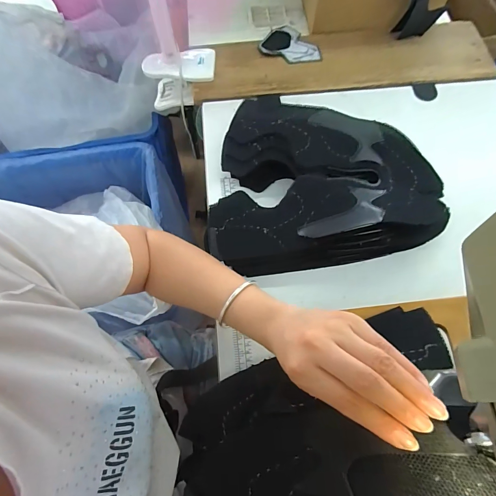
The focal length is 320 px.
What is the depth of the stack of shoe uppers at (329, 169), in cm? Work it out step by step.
Endpoints: (207, 214), (449, 213)
Physical span ≈ 35.9 cm
Apparent span = sqrt((449 - 207)^2 + (214 - 213)^2) = 242 px
Depth = focal length * physical span / apparent span = 320 * 35.9 / 242 = 47.5 cm
